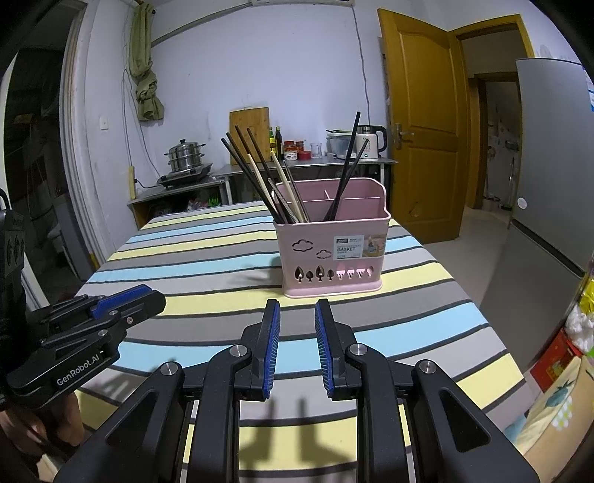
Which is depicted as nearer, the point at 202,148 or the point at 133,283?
the point at 133,283

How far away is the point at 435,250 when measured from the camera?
1.684 meters

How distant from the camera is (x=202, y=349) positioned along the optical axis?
0.793ft

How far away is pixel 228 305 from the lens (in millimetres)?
310

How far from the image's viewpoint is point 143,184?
1.432 m

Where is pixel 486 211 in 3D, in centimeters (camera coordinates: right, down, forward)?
(274.3, -54.6, 239.5)

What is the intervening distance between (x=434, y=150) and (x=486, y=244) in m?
1.117

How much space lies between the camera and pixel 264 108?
1.480 m

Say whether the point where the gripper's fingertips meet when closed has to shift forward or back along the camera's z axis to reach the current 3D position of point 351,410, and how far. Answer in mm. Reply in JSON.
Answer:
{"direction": "forward", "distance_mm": 36}

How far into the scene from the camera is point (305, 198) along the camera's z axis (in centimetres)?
34.4

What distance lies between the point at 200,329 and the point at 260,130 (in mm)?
1628

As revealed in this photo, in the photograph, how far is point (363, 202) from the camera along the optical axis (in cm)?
30.0

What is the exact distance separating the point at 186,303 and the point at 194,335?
73 mm

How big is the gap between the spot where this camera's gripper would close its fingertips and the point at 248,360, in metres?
0.058

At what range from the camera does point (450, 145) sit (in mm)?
1382

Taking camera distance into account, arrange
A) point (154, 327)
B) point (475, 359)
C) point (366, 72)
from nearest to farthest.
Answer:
point (475, 359), point (154, 327), point (366, 72)

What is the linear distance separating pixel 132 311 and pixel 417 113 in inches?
71.73

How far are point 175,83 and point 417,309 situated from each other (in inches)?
83.13

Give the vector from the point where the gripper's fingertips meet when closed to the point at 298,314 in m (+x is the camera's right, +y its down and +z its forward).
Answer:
(0.003, 0.046, 0.158)

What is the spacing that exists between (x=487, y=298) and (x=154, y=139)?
2689mm

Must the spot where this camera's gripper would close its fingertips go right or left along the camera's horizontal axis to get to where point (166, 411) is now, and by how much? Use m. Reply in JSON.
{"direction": "left", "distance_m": 0.038}

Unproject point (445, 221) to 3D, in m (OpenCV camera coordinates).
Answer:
(1.338, -0.256, 1.710)

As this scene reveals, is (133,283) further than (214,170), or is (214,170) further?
(214,170)

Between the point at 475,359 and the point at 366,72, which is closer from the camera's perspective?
the point at 475,359

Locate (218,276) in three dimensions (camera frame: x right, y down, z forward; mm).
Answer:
(-132, 45, 377)

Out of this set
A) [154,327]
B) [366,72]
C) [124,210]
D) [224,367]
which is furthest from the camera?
[366,72]

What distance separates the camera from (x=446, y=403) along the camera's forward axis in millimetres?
49
